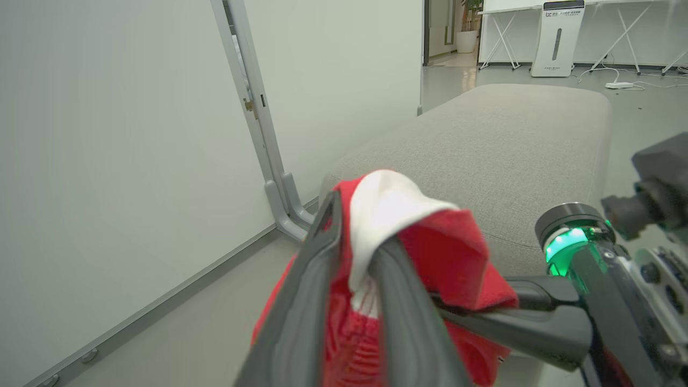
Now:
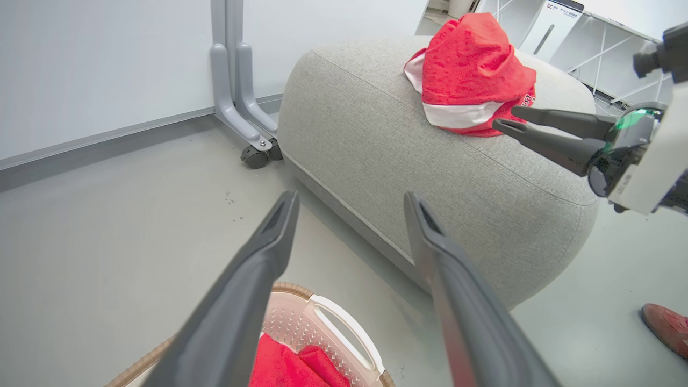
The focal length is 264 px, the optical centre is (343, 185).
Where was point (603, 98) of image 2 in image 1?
[652, 71]
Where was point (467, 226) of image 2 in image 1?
hidden
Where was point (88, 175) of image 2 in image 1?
[201, 299]
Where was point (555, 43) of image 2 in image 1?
[570, 42]
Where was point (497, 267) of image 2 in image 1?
hidden
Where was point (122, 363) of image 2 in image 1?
out of view
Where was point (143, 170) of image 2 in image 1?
[236, 286]
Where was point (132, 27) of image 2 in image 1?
[214, 194]
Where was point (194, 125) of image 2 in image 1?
[264, 239]
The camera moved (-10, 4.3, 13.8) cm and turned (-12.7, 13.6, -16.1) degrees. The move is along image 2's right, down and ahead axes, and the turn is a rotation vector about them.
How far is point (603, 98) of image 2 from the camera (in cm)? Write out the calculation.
In image 1: (652, 71)
Lens distortion: too large to triangulate
Estimated depth ≈ 265.5 cm
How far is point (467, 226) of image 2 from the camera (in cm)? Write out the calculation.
In image 1: hidden, so can't triangulate
Estimated depth ≈ 35.5 cm
